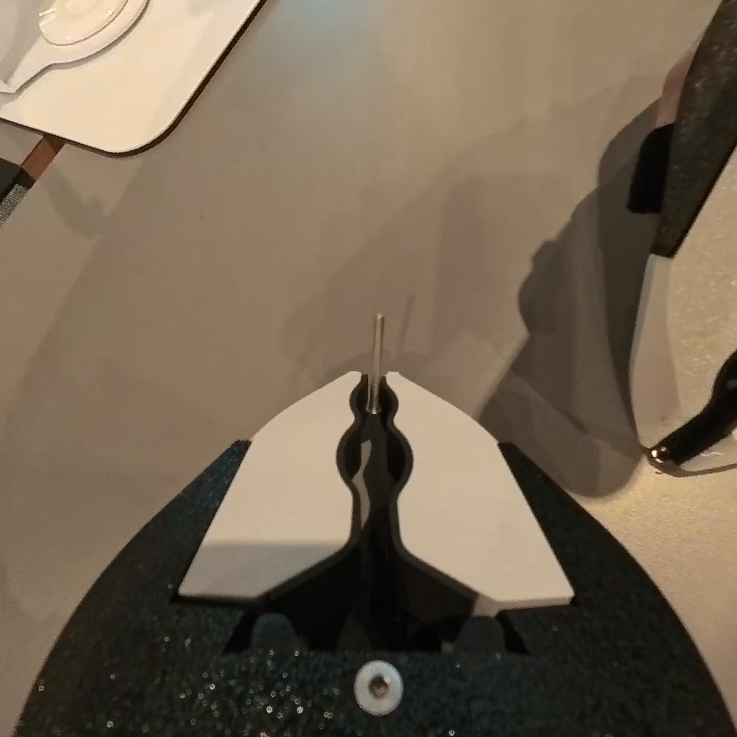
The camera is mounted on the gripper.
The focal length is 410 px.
The range from the camera to the point at (84, 101) is 251 millimeters.
The point at (468, 685) lies at a distance from the point at (317, 343) of about 130 millimeters.
Between the point at (317, 343) and the point at (468, 685), the one more in the foreground is the point at (468, 685).
